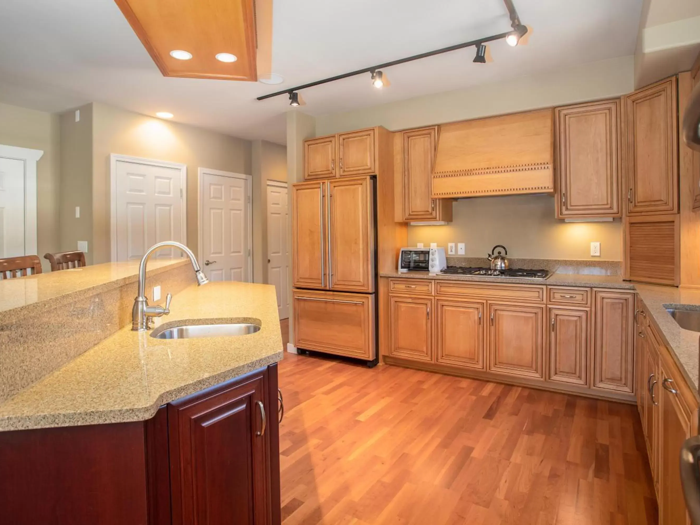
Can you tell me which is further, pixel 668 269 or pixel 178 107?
pixel 178 107

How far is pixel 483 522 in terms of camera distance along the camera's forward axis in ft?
5.99

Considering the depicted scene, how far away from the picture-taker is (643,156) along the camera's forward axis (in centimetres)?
289

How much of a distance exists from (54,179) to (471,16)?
4.37 meters

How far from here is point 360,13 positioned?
255 cm

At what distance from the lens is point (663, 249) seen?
2919 mm

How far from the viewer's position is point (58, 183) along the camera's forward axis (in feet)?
14.8

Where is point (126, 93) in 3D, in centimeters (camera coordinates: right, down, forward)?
(-204, -155, 386)

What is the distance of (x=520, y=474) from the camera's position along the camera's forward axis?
2177 millimetres

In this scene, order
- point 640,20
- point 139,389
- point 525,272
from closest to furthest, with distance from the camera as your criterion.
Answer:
point 139,389
point 640,20
point 525,272

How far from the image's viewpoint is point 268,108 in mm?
4348

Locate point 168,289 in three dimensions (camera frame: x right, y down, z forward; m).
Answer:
(-1.14, 0.17, 2.66)

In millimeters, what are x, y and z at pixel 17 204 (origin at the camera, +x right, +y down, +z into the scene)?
(-3314, -583, 4241)

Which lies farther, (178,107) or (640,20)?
(178,107)

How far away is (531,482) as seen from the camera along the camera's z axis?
2.11 meters

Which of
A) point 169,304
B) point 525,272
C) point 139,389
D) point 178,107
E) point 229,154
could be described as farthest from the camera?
point 229,154

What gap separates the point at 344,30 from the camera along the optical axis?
2.76 m

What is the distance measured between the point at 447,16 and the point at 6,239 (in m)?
4.47

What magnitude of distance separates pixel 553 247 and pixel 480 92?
4.99ft

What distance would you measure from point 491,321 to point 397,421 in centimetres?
122

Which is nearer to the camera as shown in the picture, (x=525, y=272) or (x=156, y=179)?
(x=525, y=272)

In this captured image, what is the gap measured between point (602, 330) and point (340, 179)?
2.55m

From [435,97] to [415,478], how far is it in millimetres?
3217
